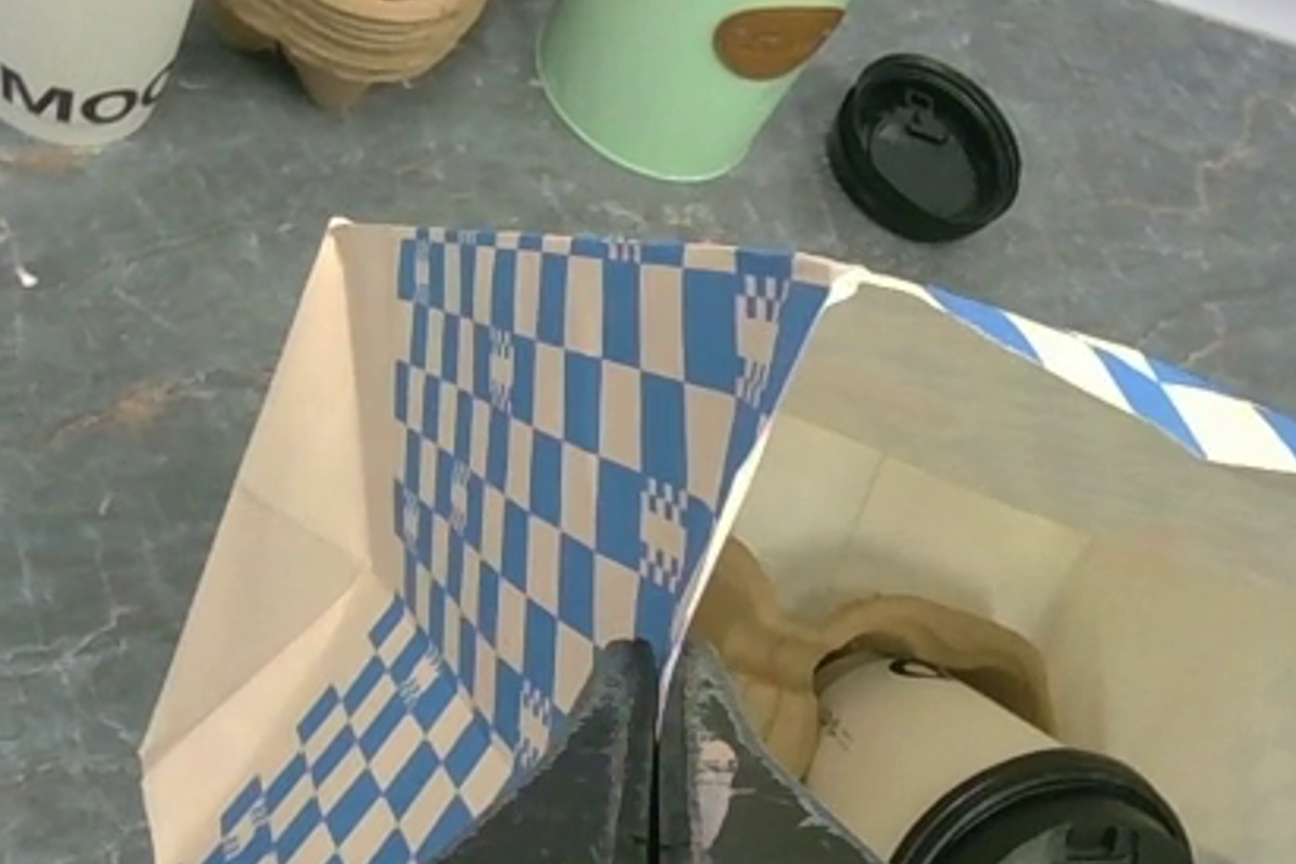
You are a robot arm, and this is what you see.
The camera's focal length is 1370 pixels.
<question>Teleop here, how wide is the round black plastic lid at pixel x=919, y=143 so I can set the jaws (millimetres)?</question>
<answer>92 millimetres</answer>
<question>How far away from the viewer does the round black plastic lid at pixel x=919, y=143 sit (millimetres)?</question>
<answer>648 millimetres</answer>
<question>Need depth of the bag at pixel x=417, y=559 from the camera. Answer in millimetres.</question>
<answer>245 millimetres</answer>
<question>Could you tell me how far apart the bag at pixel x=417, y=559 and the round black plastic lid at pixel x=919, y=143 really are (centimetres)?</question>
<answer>47.0 centimetres</answer>
